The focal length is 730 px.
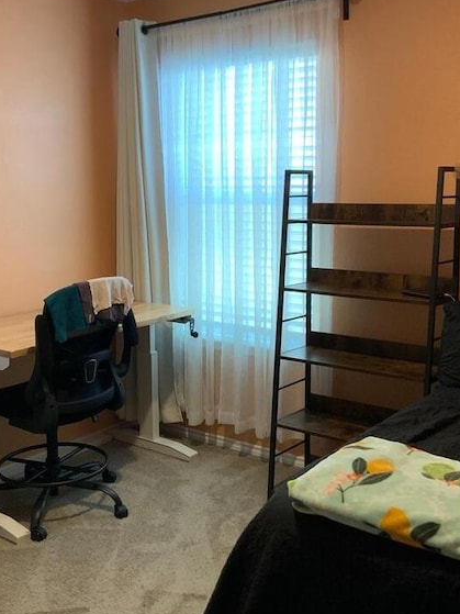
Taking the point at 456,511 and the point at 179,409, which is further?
the point at 179,409

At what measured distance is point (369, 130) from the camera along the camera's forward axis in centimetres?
331

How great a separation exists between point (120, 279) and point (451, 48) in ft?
5.56

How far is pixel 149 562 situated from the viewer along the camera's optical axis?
2.81 metres

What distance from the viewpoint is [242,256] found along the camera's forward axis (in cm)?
369

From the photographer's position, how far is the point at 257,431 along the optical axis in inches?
149

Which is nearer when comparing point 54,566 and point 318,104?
point 54,566

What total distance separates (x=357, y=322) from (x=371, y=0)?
4.74 ft

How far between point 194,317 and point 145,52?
144cm

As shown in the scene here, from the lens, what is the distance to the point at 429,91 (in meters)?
3.13

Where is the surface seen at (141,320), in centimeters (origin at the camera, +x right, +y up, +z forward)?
(-43, -6, 351)

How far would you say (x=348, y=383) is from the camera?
11.5 feet

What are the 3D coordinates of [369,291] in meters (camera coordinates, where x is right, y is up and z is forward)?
(0.59, 0.07, 3.13)

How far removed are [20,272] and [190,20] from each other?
5.09ft

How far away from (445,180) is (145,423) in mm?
1970

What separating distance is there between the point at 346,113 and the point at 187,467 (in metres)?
1.89

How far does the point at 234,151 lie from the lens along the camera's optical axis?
3.64m

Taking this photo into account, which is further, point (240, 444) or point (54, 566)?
point (240, 444)

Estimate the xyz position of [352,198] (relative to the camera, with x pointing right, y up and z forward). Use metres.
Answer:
(0.57, 0.50, 3.40)

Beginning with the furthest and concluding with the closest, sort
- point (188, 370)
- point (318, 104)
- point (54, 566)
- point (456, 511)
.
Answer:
point (188, 370) > point (318, 104) > point (54, 566) > point (456, 511)

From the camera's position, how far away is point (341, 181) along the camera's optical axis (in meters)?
3.42

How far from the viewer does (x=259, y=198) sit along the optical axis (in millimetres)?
3595

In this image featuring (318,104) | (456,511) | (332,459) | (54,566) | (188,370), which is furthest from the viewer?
(188,370)
